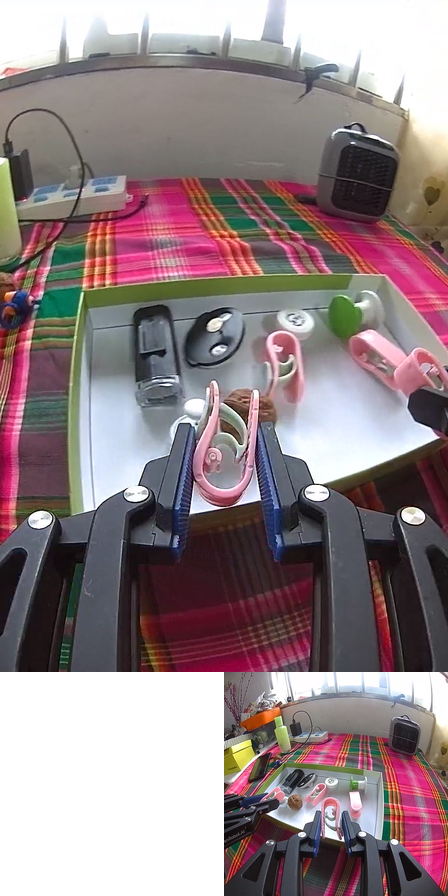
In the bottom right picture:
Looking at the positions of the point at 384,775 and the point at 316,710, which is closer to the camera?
the point at 384,775

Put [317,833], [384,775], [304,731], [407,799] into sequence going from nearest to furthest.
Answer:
[317,833] → [407,799] → [384,775] → [304,731]

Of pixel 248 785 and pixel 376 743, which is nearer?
pixel 248 785

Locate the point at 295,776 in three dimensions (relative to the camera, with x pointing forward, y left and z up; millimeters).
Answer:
(232, 93, 19)

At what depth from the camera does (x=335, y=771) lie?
23.1cm

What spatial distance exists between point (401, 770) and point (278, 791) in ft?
0.99

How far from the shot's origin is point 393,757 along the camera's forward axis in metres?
0.31

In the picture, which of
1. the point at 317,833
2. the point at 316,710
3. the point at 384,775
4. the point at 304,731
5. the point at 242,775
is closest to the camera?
the point at 317,833

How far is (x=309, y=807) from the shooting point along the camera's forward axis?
0.19 metres

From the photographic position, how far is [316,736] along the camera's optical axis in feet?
1.36

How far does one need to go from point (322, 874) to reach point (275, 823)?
4.80 inches

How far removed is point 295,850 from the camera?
58mm

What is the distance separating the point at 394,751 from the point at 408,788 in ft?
0.62

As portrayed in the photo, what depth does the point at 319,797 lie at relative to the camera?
0.633 ft

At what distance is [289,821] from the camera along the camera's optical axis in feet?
0.56

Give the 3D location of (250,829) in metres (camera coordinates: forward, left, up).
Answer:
(0.079, 0.091, -0.048)

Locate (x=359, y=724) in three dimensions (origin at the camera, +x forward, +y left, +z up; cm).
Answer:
(50.0, -13.1, 32.4)

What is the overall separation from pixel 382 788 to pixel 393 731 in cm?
25.0

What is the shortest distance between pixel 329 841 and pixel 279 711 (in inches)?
27.65

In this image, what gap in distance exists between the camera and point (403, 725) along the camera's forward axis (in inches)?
10.16

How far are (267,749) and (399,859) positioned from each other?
0.63 metres

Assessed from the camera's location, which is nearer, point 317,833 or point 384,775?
point 317,833

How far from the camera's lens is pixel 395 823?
157 millimetres
